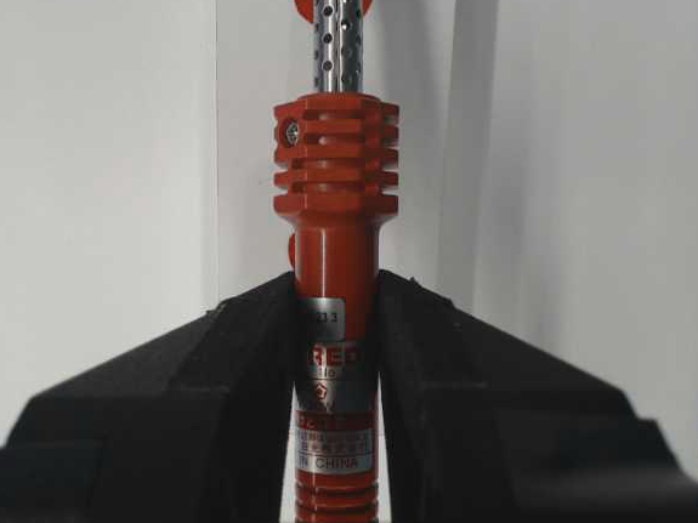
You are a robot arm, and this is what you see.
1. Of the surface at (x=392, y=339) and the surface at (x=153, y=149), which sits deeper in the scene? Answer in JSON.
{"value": "surface at (x=153, y=149)"}
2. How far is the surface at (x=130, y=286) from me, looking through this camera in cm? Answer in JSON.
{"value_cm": 22}
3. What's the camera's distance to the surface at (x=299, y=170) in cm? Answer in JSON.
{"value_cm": 15}
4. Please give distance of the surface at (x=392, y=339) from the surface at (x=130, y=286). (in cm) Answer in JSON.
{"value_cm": 12}
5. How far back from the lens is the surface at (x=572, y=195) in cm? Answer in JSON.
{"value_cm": 21}
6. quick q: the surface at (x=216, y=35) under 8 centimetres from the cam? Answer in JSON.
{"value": false}
